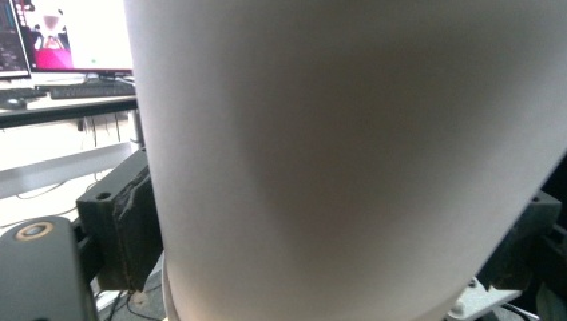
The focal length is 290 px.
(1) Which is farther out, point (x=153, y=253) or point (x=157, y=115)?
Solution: point (x=153, y=253)
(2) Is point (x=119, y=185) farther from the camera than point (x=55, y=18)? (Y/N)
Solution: N
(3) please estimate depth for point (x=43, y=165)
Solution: 1439mm
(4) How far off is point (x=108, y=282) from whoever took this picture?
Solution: 71mm
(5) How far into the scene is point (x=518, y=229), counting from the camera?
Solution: 66mm
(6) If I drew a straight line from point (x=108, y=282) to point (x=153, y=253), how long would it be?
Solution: 12mm
